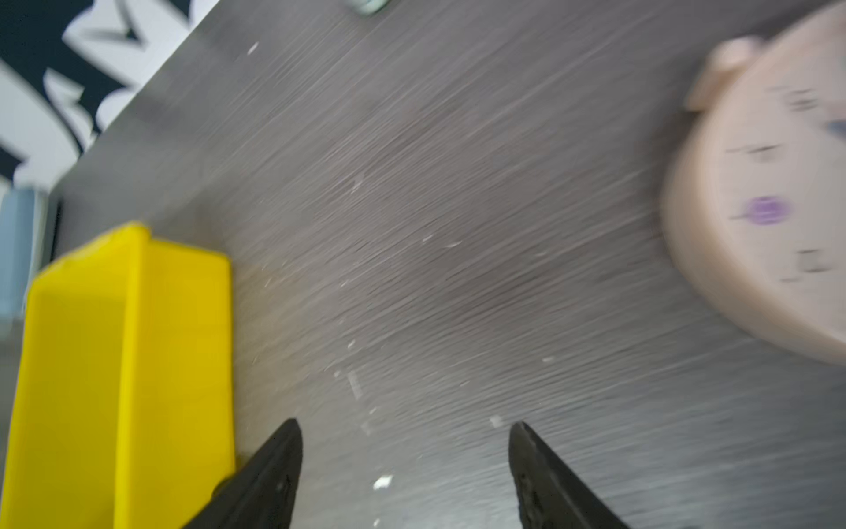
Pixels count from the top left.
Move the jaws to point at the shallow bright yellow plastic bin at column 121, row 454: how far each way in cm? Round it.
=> Left 16 cm and down 8 cm
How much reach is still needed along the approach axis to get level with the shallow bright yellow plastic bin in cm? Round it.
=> ~4 cm
